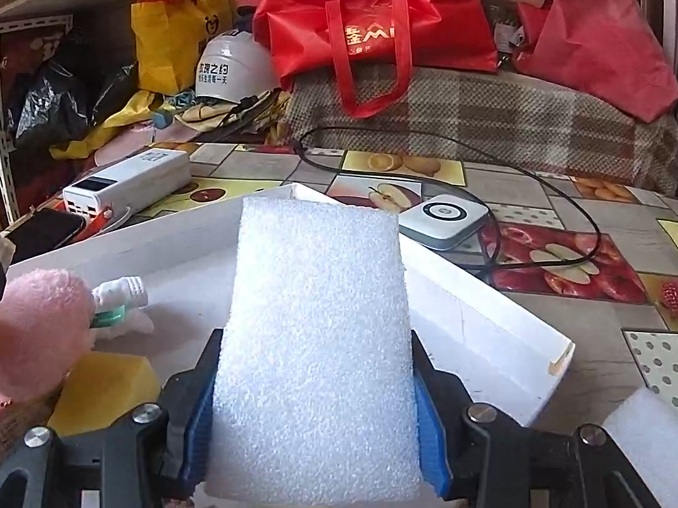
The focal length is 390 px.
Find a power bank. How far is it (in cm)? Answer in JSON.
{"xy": [128, 183], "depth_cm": 35.9}
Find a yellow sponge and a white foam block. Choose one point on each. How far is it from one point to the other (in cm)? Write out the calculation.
Yellow sponge: at (102, 391), depth ~ 14.1 cm
White foam block: at (318, 347), depth ~ 10.0 cm
Gap across the image ~ 9.9 cm
Depth gap = 14.1 - 10.0 = 4.1 cm
Distance = sqrt(gap across the image**2 + depth gap**2) = sqrt(9.9**2 + 4.1**2) = 10.7 cm
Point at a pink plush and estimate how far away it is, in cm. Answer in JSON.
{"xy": [33, 334], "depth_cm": 12.4}
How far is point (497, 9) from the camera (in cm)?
62.0
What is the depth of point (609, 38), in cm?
41.6
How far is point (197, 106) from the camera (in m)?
0.754
